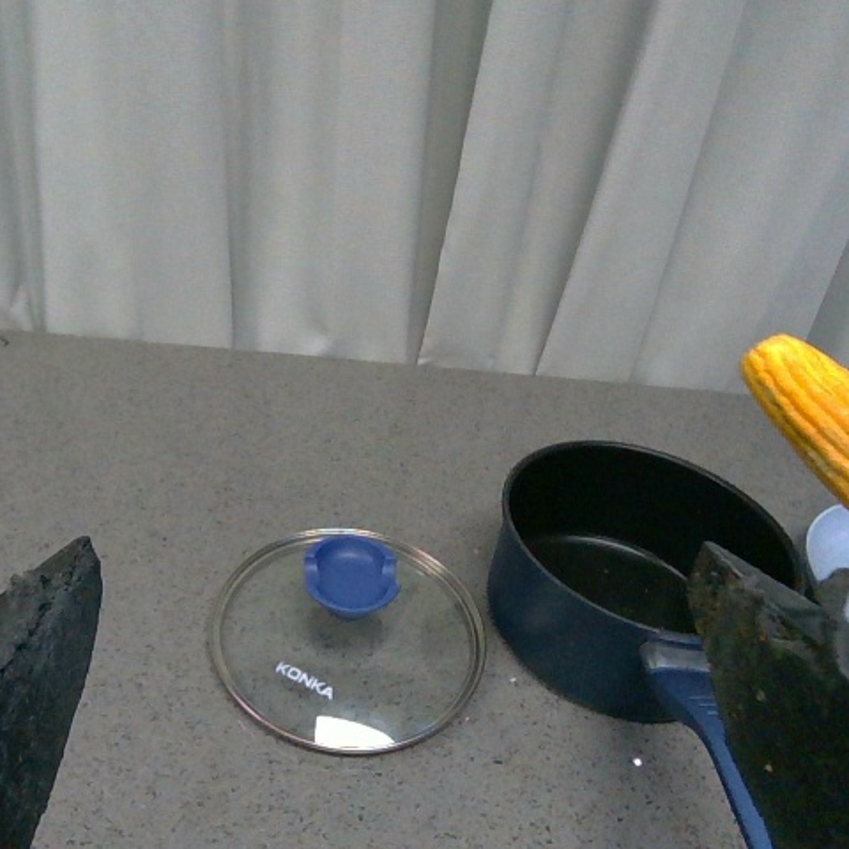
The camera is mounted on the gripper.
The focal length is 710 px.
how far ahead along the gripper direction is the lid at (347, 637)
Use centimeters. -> 23.9
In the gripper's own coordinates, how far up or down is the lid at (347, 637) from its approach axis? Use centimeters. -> 26.1 down
